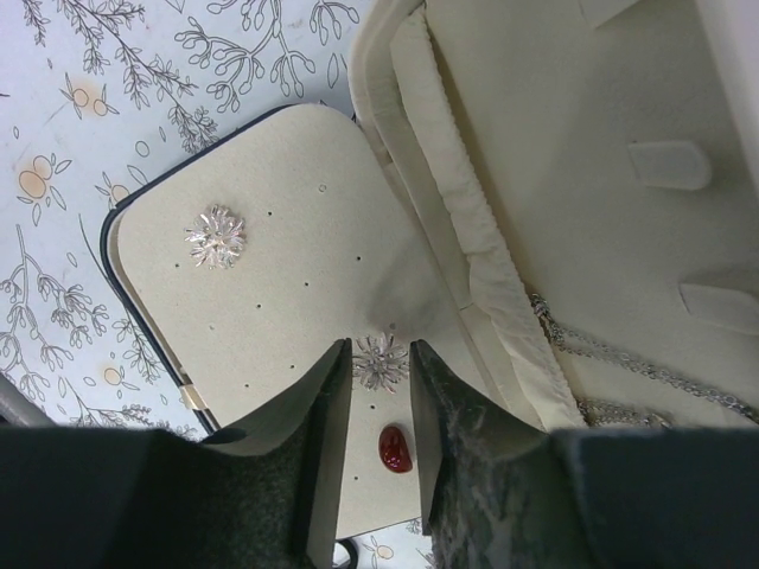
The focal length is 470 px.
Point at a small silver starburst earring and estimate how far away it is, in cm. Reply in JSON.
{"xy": [217, 236], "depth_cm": 15.5}
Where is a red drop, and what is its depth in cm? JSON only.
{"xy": [394, 449], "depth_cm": 16.6}
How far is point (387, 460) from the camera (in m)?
0.167
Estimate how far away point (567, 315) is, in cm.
12.0
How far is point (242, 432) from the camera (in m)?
0.075
